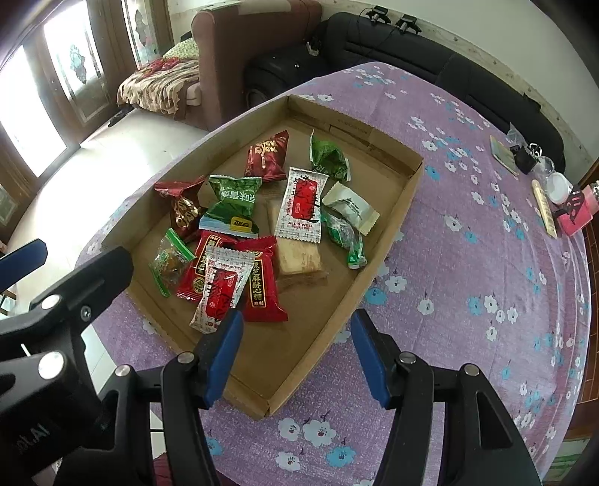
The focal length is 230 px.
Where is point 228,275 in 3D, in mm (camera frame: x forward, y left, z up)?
(163, 50, -16)

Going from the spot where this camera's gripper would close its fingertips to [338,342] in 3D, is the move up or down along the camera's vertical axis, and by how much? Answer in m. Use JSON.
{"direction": "down", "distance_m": 0.035}

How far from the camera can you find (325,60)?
1082mm

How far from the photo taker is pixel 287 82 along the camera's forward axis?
3.201 ft

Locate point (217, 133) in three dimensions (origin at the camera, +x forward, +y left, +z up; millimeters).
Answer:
(219, 87, 132)

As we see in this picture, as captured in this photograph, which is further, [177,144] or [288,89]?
[177,144]

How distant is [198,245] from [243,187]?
0.067 m

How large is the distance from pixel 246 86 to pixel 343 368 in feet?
4.755

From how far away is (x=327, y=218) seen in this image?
205mm

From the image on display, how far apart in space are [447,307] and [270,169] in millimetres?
224

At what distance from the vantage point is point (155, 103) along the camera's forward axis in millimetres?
1248

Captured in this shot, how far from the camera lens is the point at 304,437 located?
135 millimetres

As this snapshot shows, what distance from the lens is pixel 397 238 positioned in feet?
0.727

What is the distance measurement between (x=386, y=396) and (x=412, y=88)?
2.079 feet

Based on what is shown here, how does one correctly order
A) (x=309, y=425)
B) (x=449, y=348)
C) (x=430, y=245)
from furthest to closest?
1. (x=430, y=245)
2. (x=449, y=348)
3. (x=309, y=425)

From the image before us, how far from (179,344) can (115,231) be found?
0.410 ft

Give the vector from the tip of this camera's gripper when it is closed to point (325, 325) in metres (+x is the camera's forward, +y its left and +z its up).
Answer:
(0.050, -0.022, -0.022)

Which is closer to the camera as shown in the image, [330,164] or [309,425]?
[309,425]

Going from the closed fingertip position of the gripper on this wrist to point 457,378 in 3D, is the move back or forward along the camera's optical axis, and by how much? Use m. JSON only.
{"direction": "back", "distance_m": 0.068}

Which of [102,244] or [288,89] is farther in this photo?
[288,89]

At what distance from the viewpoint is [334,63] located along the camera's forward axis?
1078mm

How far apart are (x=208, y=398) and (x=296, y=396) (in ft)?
0.380

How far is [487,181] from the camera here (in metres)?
0.281

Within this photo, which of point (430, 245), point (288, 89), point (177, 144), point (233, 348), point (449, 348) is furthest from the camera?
point (177, 144)

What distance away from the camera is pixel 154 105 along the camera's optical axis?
1276 millimetres

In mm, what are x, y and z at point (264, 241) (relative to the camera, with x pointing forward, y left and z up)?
(187, 27, 10)

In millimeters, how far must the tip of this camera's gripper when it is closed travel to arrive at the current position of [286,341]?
54
